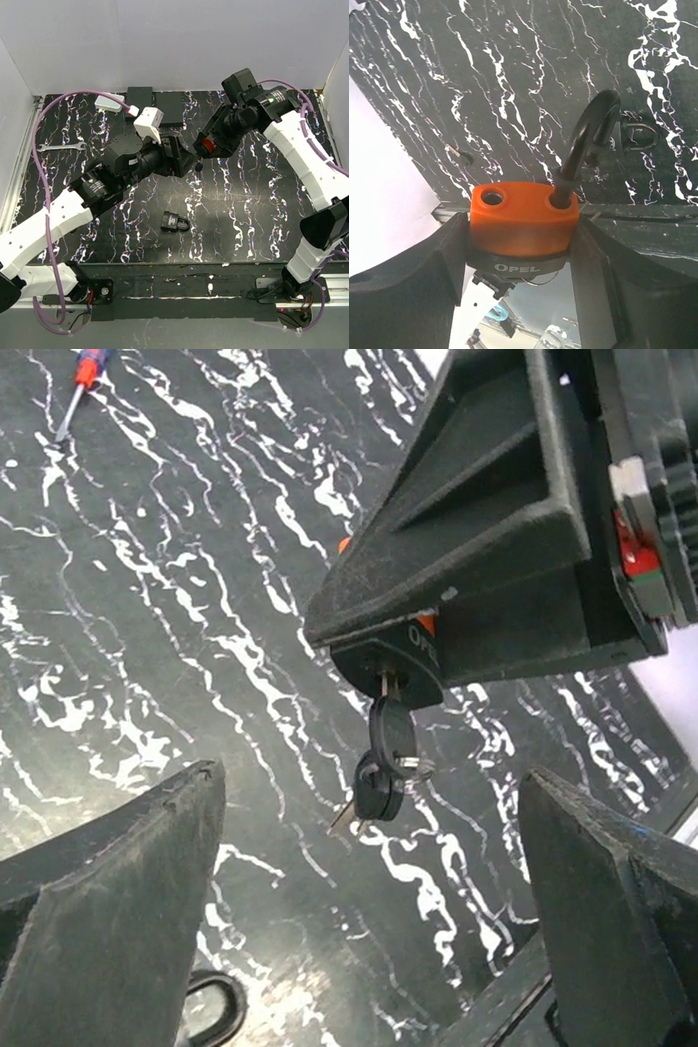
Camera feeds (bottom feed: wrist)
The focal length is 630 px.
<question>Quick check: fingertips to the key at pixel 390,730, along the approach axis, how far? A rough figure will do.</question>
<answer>0.03 meters</answer>
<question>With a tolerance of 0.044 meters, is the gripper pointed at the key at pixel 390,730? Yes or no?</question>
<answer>Yes</answer>
